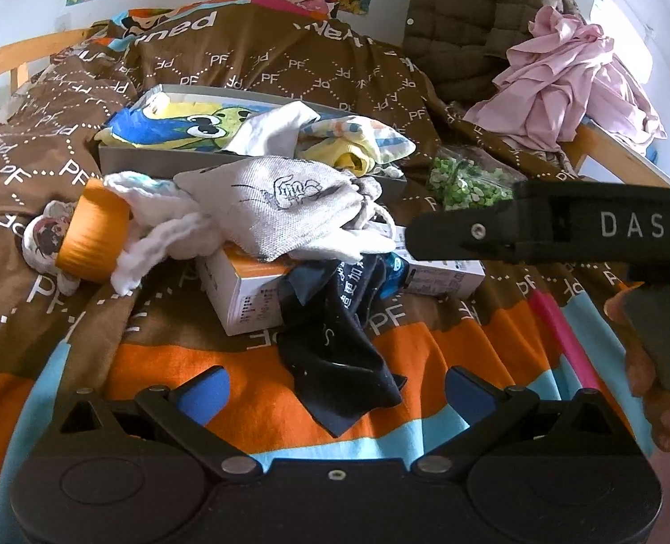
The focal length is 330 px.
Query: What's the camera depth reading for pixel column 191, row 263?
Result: approx. 22.4cm
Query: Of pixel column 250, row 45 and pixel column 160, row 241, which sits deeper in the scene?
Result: pixel column 250, row 45
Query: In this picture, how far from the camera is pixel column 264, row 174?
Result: approx. 18.3cm
